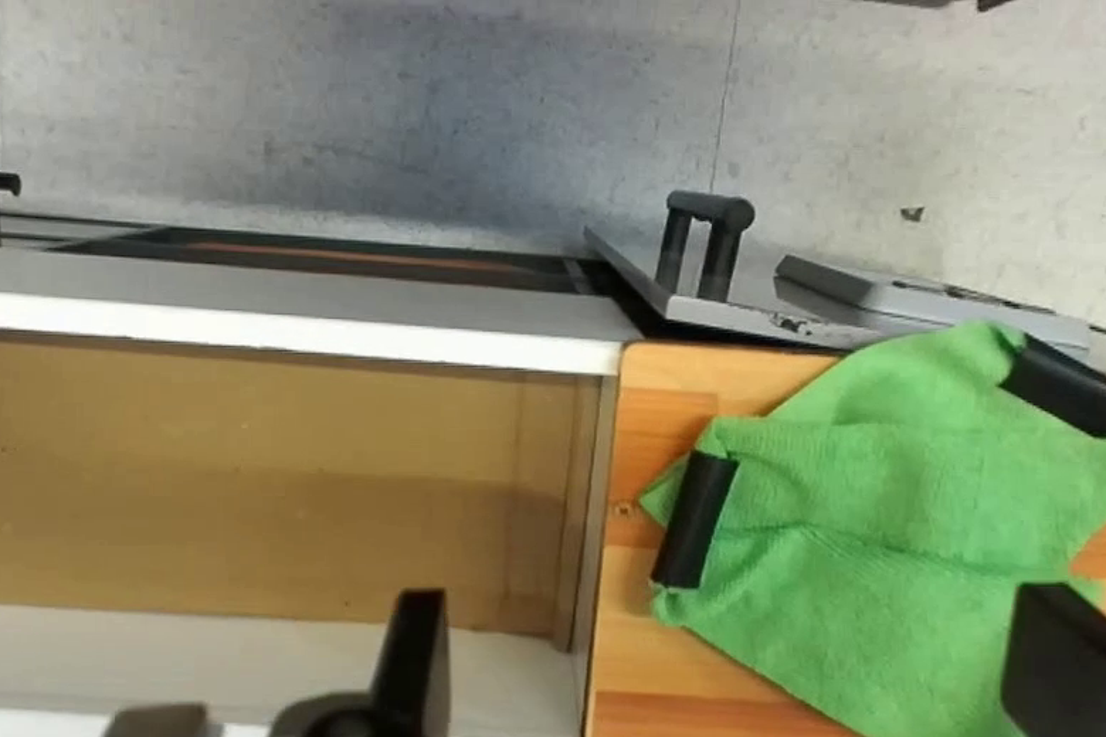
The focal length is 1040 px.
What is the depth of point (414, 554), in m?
0.502
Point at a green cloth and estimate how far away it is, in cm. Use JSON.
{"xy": [926, 495], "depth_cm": 36.5}
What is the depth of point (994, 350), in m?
0.364
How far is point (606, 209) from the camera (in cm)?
92.5
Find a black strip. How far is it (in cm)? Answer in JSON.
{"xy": [711, 469], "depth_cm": 36.8}
